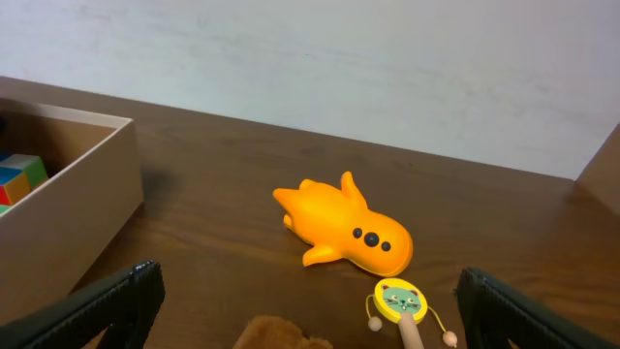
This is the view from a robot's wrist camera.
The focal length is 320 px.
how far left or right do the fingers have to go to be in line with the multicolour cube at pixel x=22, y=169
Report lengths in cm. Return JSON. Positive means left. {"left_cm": 27.5}
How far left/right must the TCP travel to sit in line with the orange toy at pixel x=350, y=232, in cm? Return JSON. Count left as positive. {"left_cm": -4.0}
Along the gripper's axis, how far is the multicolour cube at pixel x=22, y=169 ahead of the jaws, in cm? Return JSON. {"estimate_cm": 20.1}
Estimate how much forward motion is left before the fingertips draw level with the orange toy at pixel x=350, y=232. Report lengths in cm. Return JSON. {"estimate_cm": 18.1}
